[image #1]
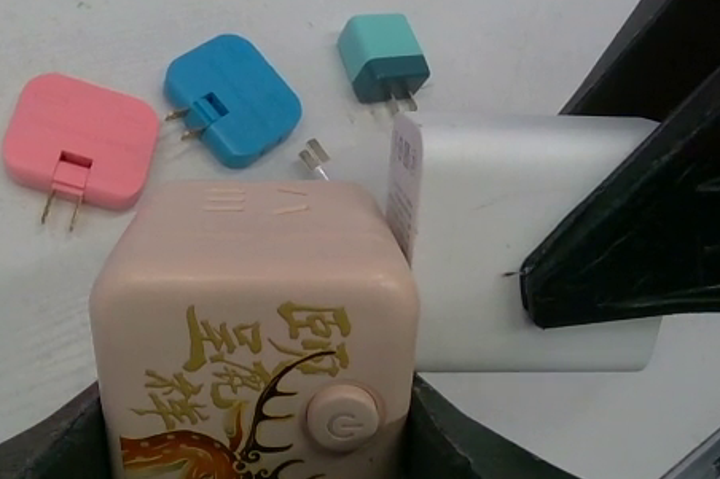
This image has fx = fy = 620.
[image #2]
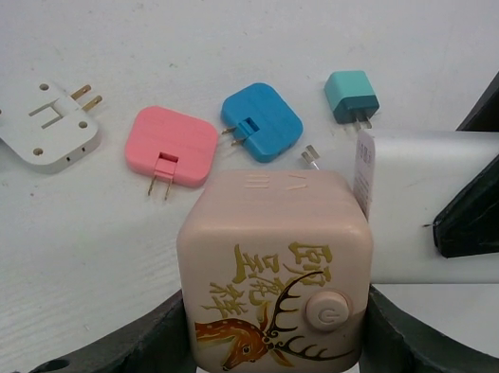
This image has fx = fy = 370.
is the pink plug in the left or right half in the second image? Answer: Left
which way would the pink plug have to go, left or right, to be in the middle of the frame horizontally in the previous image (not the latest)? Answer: Right
